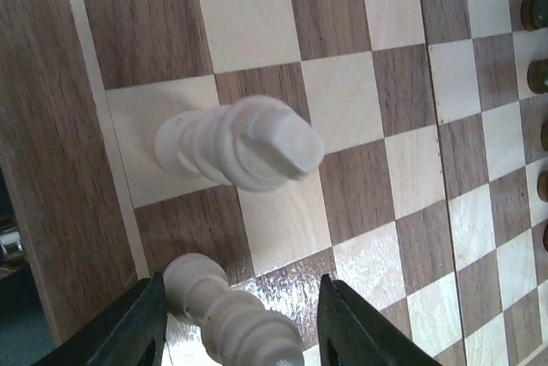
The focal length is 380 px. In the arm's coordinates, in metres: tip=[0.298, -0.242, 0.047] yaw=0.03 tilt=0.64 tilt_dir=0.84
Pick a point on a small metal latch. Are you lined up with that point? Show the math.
Small metal latch: pixel (4, 228)
Where the gripper would land if lowered vertically: (243, 299)
Offset right in the picture ≈ -0.054 m
Offset up in the picture ≈ 0.018 m
Picture right, in the arm's axes = (cos(yaw), sin(yaw)) = (cos(0.03), sin(0.03)) = (1.000, 0.030)
Picture up, in the arm's axes = (-sin(yaw), cos(yaw)) = (-0.030, 1.000)
Move = offset right · picture right + offset up · picture up = -0.054 · (1.000, 0.030) + 0.018 · (-0.030, 1.000) = (-0.055, 0.016) m
Target = tip + move = (0.298, -0.242) + (-0.055, 0.016) = (0.243, -0.226) m
Distance to move = √((-0.055)² + 0.016²) = 0.057 m
Lined up (within 0.02 m)? 0.057 ≥ 0.02, so no
